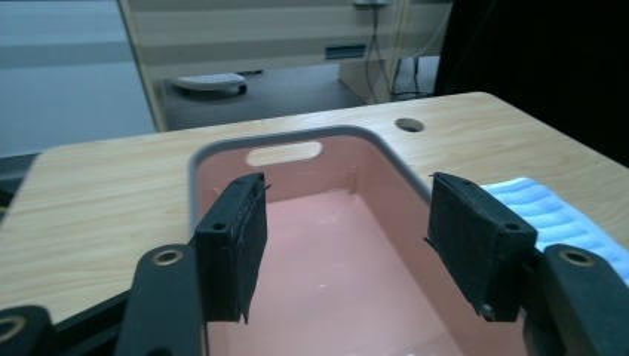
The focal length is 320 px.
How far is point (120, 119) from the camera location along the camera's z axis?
1.311m

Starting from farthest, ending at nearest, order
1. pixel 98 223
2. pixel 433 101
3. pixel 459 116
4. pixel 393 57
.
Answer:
pixel 393 57 > pixel 433 101 > pixel 459 116 > pixel 98 223

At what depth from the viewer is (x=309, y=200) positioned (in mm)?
384

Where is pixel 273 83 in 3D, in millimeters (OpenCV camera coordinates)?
(-262, -601, 2050)

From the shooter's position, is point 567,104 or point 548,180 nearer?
point 548,180

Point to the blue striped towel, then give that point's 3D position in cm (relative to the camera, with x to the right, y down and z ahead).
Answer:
(548, 215), at (27.0, 4.4, 37.0)

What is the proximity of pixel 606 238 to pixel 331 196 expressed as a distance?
297 millimetres

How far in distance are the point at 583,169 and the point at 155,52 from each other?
1.370 m

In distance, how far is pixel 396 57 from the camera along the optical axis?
5.292ft

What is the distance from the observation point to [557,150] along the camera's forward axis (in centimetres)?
50.7

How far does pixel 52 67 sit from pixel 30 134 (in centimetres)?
28.8

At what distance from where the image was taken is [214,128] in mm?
514

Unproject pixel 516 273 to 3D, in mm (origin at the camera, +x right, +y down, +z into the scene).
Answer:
(45, 21, 71)

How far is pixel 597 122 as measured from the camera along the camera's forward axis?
40.58 inches

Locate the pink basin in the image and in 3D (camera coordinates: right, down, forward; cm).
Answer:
(349, 245), at (3.6, 7.0, 33.5)

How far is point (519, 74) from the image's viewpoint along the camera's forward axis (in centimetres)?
126.4

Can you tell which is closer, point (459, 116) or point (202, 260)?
point (202, 260)

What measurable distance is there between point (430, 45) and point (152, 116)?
1368 mm

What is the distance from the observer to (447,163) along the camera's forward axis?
464 millimetres
